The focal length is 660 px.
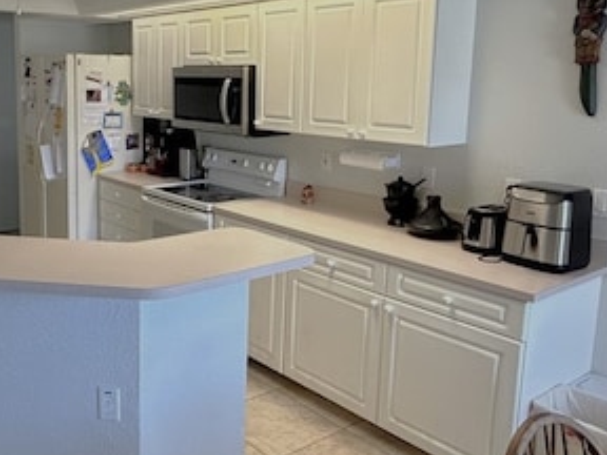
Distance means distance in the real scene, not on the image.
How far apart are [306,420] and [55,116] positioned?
9.29 ft

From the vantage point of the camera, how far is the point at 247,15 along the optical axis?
3761 millimetres

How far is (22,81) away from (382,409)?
3729 mm

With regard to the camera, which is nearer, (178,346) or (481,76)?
(178,346)

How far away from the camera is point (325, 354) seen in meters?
3.26

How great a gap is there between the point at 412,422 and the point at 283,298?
0.84 m

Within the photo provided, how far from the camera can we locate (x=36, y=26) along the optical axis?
16.5ft

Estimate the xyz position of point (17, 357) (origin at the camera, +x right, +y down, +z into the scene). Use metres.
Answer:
(-0.93, 0.43, 2.04)

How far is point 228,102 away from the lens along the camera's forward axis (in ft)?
12.5

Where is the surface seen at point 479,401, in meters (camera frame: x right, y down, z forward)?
(0.65, 0.66, 2.76)

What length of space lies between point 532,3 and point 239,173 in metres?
1.99

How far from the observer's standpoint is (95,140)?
4.67 meters

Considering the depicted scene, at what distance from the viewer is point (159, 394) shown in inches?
83.1

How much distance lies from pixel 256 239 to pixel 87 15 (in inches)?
121

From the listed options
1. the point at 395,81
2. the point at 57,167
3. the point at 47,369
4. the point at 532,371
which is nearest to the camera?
the point at 47,369

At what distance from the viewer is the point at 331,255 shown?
10.4 ft

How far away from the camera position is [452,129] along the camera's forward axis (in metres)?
3.25

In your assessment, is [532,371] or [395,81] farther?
[395,81]

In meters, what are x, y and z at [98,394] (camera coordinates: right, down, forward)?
(-0.66, 0.54, 2.06)

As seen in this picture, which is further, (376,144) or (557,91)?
(376,144)

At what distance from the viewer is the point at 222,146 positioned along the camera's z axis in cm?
455

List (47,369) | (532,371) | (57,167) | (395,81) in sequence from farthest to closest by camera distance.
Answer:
(57,167), (395,81), (532,371), (47,369)

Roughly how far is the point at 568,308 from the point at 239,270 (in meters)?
1.41
